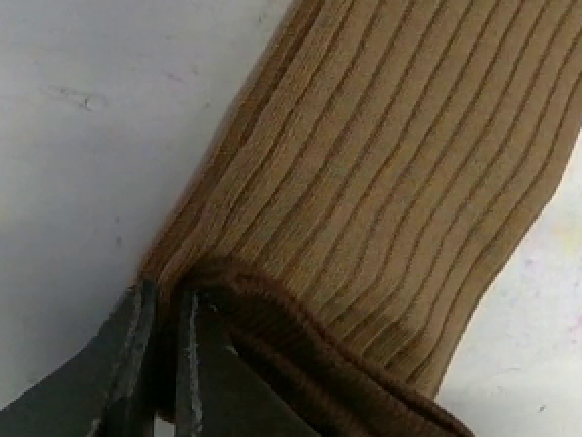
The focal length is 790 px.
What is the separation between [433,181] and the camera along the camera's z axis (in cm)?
16.9

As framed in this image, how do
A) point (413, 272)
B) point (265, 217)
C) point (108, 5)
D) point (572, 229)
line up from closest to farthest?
point (108, 5), point (265, 217), point (413, 272), point (572, 229)

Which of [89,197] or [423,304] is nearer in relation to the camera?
[89,197]

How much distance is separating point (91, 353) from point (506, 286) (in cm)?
12.4

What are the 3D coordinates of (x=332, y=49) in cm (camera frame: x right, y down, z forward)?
(0.7, -3.1, 14.8)

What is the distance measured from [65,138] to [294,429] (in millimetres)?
73

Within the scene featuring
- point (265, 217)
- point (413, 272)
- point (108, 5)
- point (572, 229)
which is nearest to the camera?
point (108, 5)

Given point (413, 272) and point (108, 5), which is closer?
point (108, 5)

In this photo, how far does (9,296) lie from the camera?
5.49 inches

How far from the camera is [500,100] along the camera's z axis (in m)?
0.170

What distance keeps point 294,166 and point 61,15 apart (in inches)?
2.03

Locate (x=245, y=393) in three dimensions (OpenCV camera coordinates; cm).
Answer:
(-0.6, 2.1, 9.4)

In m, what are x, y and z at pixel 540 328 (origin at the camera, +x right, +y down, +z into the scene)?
(0.064, 0.029, 0.214)

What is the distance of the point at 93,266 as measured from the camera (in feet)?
0.477

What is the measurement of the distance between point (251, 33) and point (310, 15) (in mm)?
11

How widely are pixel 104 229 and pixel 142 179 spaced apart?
12 millimetres

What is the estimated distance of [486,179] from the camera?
0.176 m

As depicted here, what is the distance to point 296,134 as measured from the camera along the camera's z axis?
0.490ft

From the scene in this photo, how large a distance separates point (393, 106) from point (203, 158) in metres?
0.039

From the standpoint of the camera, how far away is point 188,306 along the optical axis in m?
0.137

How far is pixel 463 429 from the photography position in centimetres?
17.3

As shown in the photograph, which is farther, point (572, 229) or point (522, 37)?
point (572, 229)

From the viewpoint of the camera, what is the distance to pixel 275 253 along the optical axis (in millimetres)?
155
